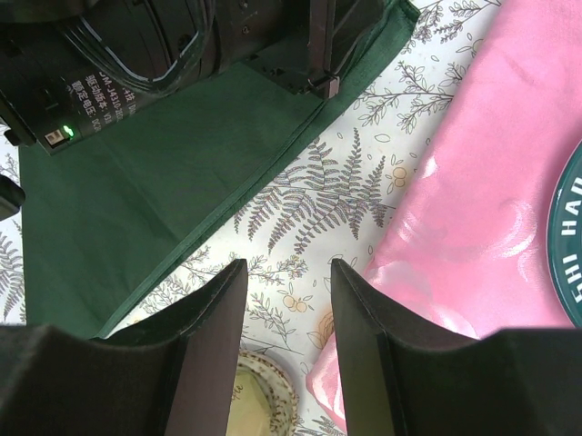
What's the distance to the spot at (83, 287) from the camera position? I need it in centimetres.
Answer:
32.1 cm.
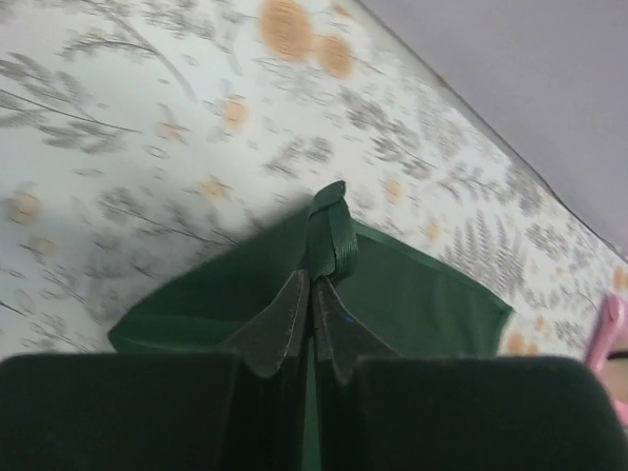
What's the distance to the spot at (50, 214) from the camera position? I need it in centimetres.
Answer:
19.0 cm.
